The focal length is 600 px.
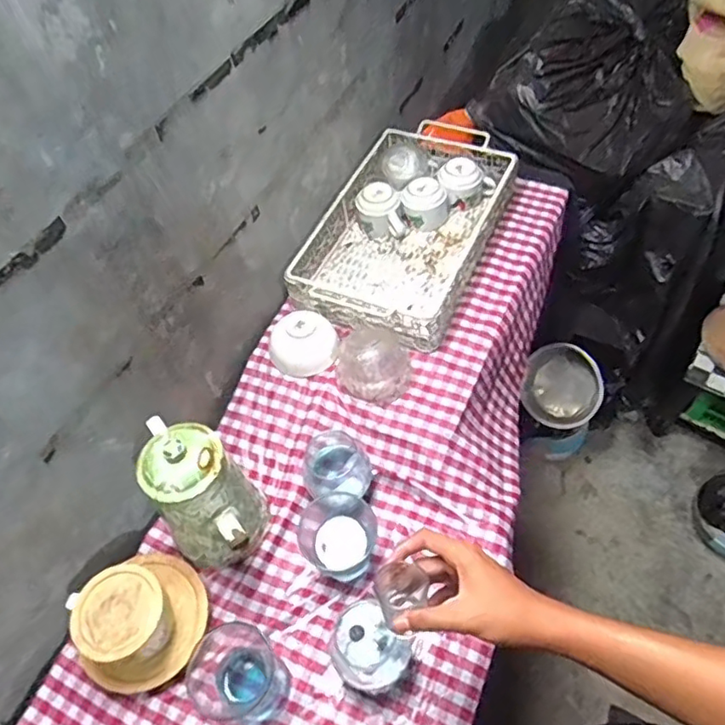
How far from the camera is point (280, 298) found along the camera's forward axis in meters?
0.998

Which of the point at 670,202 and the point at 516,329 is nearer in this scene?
the point at 516,329

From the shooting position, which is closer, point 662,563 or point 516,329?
point 516,329

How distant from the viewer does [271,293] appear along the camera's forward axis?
0.980 m

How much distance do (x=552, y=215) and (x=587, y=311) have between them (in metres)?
0.394

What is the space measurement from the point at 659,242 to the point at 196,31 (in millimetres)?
913

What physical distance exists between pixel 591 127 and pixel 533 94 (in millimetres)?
123

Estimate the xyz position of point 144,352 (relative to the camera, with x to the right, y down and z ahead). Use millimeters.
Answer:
(-270, -12, 742)

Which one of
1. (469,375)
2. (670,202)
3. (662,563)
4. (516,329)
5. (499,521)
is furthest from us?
(662,563)

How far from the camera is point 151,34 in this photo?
0.600 metres

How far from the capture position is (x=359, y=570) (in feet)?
2.547

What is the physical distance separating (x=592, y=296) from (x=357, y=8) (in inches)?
30.59

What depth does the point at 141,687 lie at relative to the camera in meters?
0.697

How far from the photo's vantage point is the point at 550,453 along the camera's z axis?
160.3 cm

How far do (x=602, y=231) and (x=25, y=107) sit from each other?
102.7 cm

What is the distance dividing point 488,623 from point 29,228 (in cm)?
52.6

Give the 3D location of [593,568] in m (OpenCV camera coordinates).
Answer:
(0.567, 0.505, 1.469)

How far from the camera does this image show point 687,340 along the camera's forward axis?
4.219ft

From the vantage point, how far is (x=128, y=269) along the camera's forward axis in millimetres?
674

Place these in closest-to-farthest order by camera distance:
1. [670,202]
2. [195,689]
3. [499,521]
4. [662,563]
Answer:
1. [195,689]
2. [499,521]
3. [670,202]
4. [662,563]

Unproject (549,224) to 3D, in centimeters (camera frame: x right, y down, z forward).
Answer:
(33.6, -24.9, 107.6)

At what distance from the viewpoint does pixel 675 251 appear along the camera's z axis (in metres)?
1.156

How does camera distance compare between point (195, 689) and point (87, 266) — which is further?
point (195, 689)
